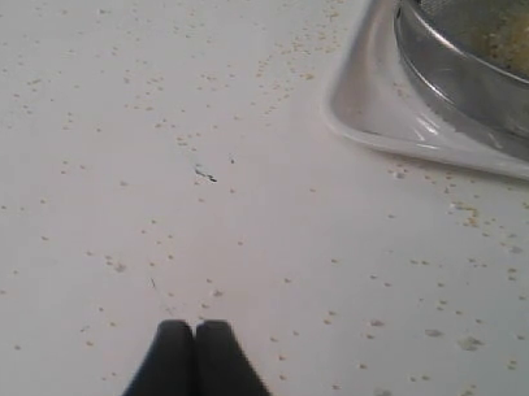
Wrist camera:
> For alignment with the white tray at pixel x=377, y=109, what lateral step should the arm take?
0.102 metres right, roughly.
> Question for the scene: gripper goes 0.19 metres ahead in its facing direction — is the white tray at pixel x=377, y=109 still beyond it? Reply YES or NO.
YES.
